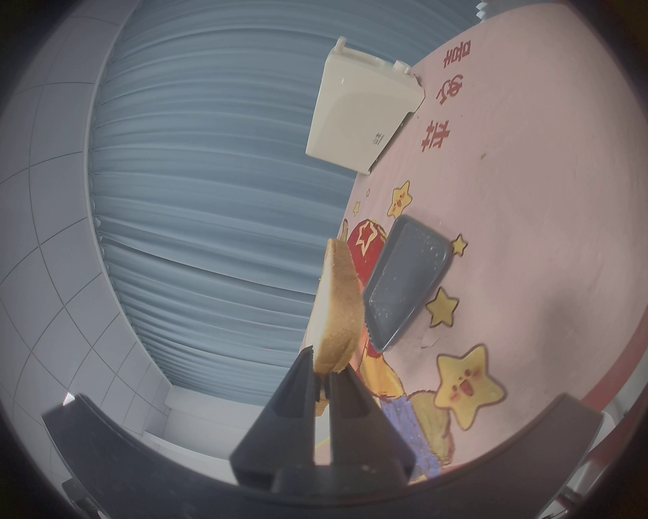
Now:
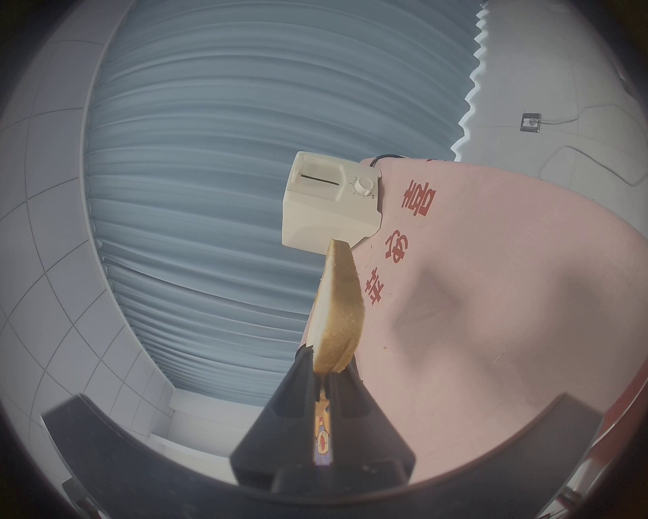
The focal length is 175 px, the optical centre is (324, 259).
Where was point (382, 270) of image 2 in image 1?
[440, 116]
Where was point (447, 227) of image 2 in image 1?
[489, 45]
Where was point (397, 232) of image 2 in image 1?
[447, 81]
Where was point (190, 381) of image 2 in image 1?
[189, 377]
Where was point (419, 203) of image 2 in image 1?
[460, 54]
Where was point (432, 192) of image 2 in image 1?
[468, 42]
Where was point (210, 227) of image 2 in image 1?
[216, 194]
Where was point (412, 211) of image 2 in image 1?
[456, 61]
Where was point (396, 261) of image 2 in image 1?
[454, 94]
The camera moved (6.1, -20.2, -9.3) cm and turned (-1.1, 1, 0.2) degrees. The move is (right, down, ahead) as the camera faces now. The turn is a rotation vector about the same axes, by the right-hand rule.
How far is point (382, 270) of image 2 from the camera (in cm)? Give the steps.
Same point in image 1: (440, 116)
Lens distortion: too large to triangulate
Depth ≈ 24.6 cm
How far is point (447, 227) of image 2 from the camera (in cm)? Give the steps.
Same point in image 1: (489, 45)
Lens distortion: too large to triangulate
Depth ≈ 14.3 cm
